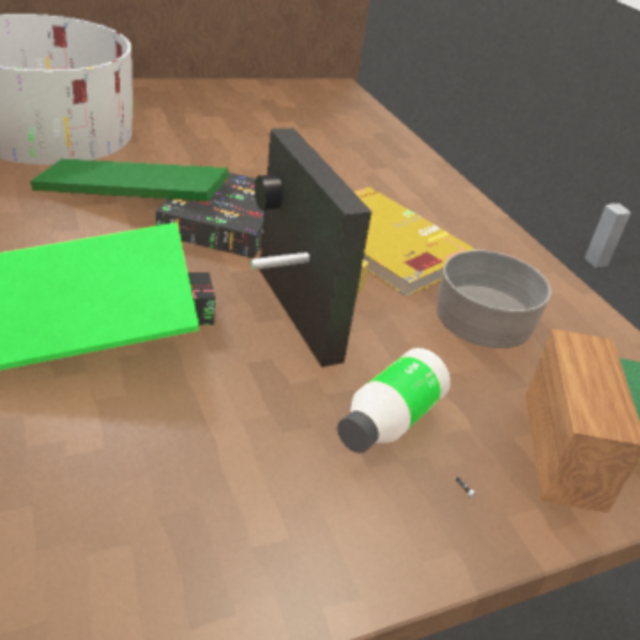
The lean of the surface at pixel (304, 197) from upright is 0 degrees.
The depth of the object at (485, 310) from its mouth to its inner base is 4 cm.
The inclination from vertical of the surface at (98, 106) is 1 degree.
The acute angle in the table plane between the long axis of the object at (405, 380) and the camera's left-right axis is 51 degrees.
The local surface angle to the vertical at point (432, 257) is 90 degrees.
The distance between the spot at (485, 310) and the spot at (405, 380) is 15 cm.
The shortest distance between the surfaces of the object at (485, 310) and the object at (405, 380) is 10 cm.
